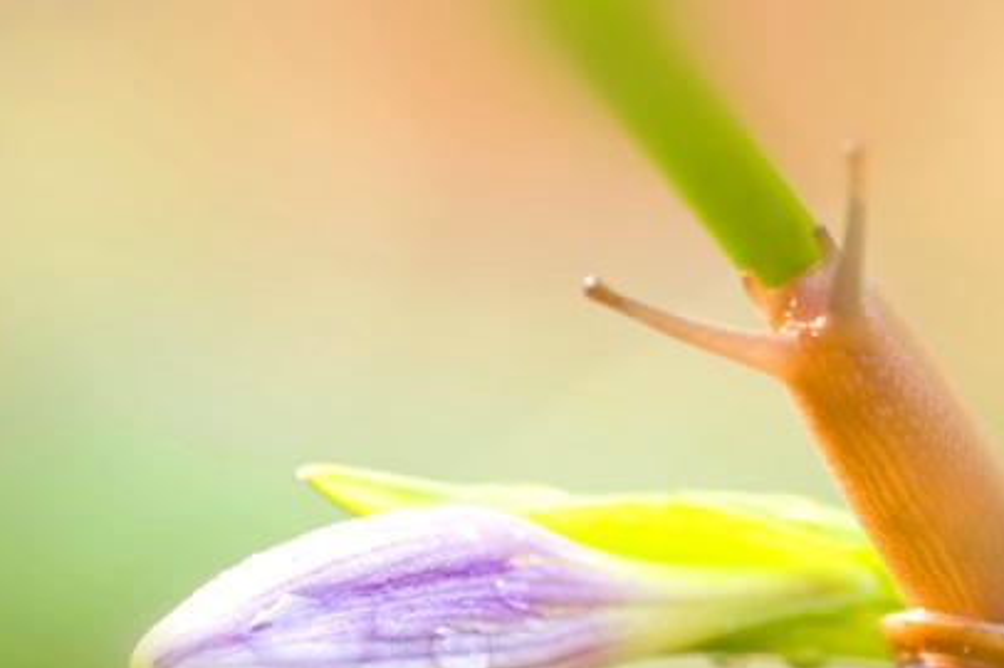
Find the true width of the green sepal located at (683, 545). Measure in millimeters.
5
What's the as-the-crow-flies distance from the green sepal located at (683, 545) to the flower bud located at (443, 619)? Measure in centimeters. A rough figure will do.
1
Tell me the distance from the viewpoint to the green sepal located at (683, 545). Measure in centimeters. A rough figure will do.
9
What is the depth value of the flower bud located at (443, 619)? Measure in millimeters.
87
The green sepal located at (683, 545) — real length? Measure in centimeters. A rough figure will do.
2
